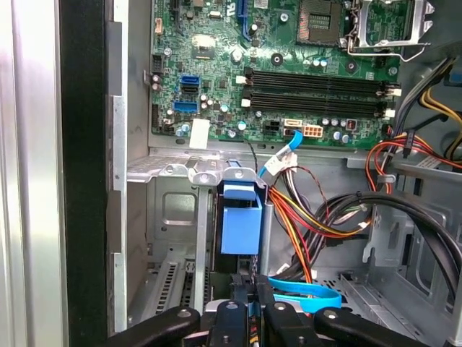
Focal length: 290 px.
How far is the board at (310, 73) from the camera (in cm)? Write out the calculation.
Real span ≈ 24.0 cm
Edge pixels: (153, 64), (396, 78)
Apparent span = sqrt((396 - 153)^2 + (78 - 64)^2) = 243 px
Distance = focal length * real span / apparent span = 290 * 24.0 / 243 = 28.6 cm
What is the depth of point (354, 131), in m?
0.290
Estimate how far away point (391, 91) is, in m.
0.269
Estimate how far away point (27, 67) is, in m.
0.118
